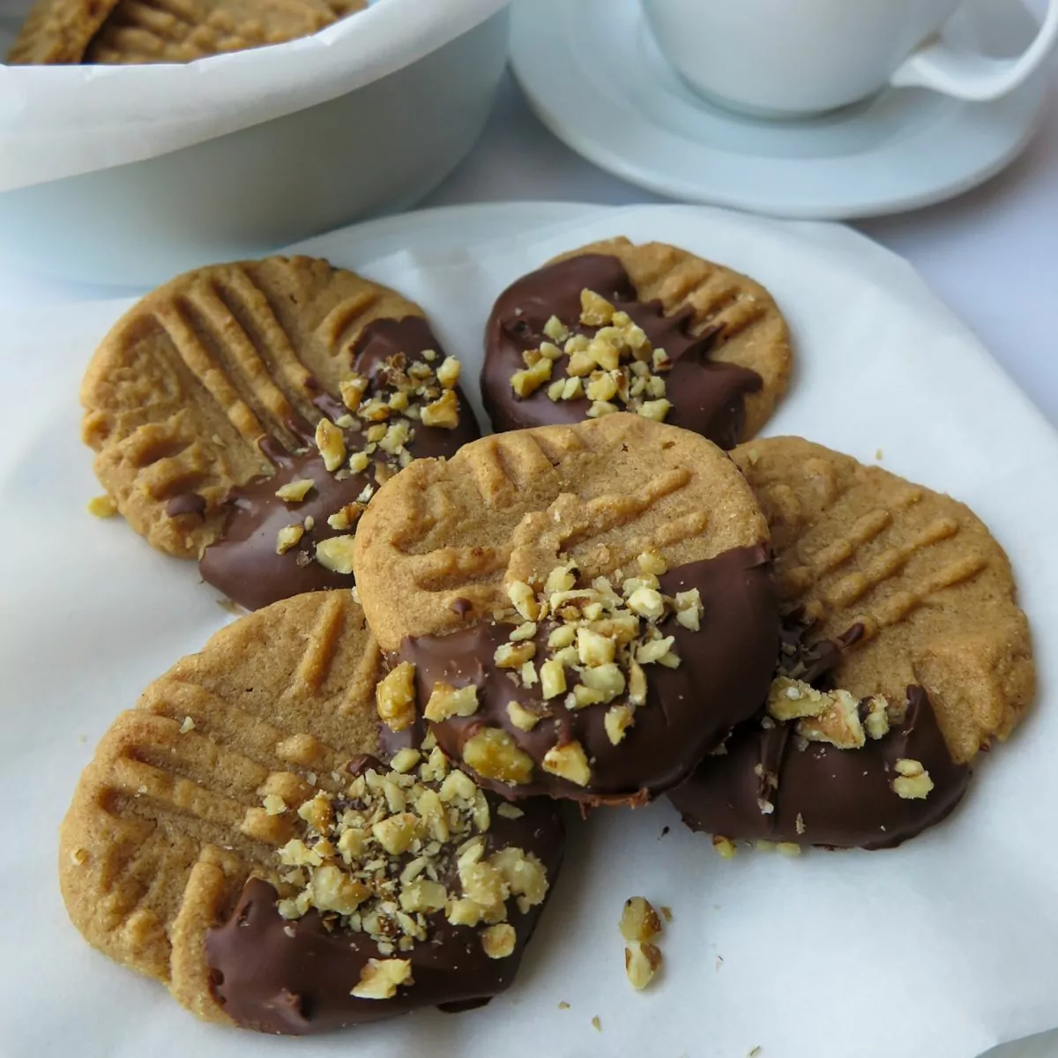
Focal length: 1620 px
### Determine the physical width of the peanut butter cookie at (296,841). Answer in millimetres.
62 millimetres

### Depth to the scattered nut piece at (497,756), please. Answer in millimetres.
203 millimetres

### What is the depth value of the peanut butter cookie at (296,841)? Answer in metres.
0.214 metres

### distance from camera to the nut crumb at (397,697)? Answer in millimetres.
214 millimetres

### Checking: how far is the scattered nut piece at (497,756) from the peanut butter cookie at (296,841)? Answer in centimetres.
3.2 centimetres

